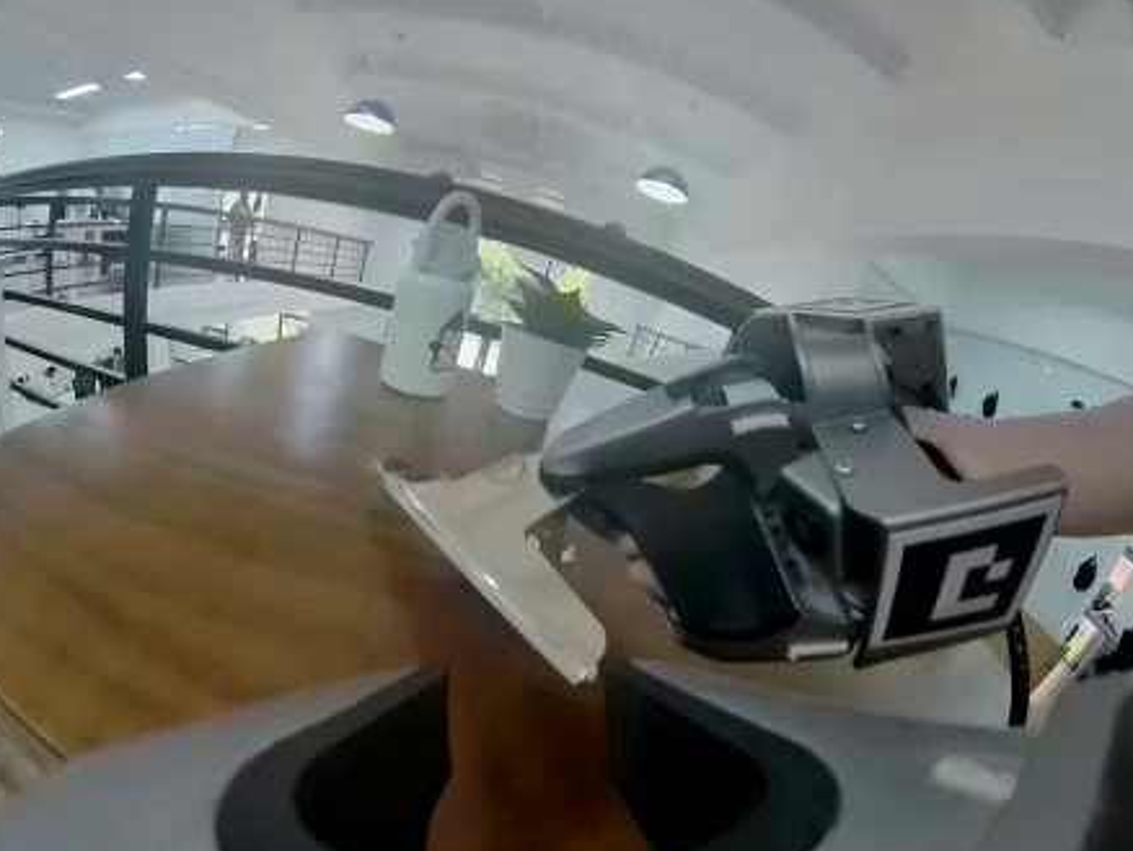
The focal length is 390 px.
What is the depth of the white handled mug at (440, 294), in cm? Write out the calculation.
Real size ≈ 7.7 cm
Edges: (399, 284), (472, 303)
Size in pixels = √((472 - 399)² + (303 - 284)²) = 75 px
Depth = focal length × real size / size in pixels = 390 × 7.7 / 75 = 40.0 cm
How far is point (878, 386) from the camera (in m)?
0.10
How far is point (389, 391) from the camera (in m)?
0.41
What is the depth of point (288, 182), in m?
0.56
